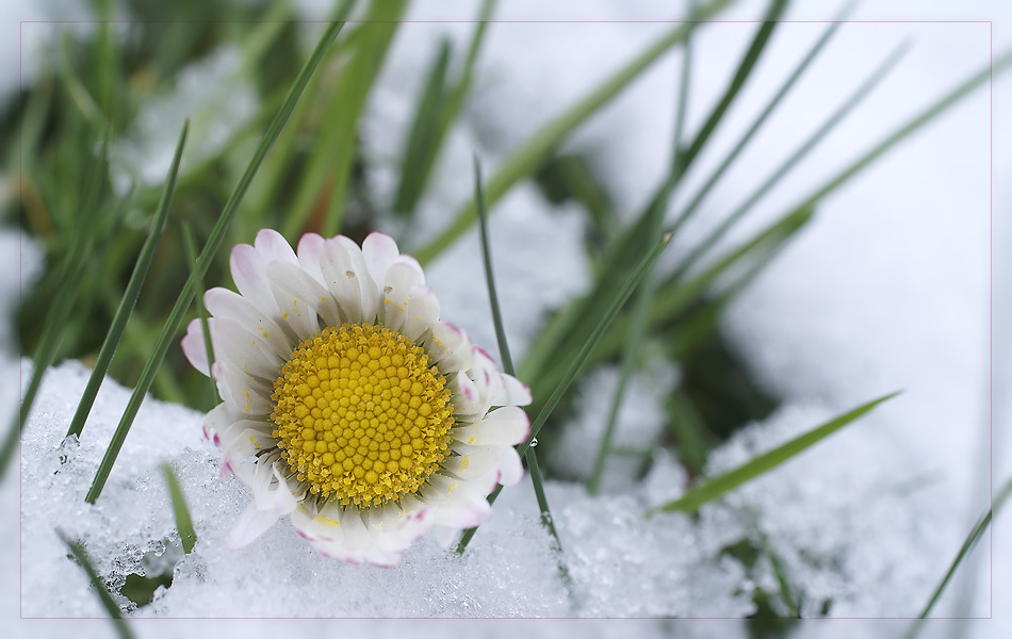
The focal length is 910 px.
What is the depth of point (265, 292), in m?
0.059
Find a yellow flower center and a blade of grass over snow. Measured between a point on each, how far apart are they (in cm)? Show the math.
Yellow flower center: pixel (362, 413), depth ≈ 5.9 cm
Blade of grass over snow: pixel (205, 261), depth ≈ 6.0 cm
Difference in the image plane ≈ 1.4 cm
Depth difference = 6.0 − 5.9 = 0.1 cm
Distance = √(difference in the image plane² + depth difference²) = √(1.4² + 0.1²) = 1.4 cm
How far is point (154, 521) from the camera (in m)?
0.065
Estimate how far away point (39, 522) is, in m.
0.066
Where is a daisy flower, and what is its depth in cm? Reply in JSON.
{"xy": [352, 398], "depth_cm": 5.9}
